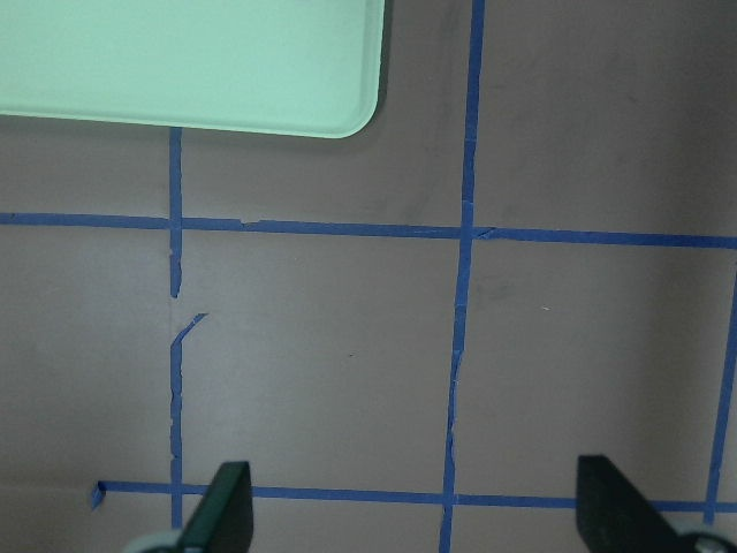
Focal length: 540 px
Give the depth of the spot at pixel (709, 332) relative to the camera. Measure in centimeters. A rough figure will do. Roughly 46cm from the viewpoint.
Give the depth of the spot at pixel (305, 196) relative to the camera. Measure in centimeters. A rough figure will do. Roughly 44cm from the viewpoint.
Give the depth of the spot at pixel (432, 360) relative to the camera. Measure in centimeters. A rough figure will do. Roughly 46cm from the viewpoint.
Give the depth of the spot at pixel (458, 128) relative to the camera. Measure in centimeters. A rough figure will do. Roughly 44cm from the viewpoint.
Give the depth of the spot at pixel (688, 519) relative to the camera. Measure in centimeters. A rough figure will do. Roughly 48cm from the viewpoint.
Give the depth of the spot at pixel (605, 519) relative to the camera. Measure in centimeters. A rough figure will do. Roughly 13cm from the viewpoint.
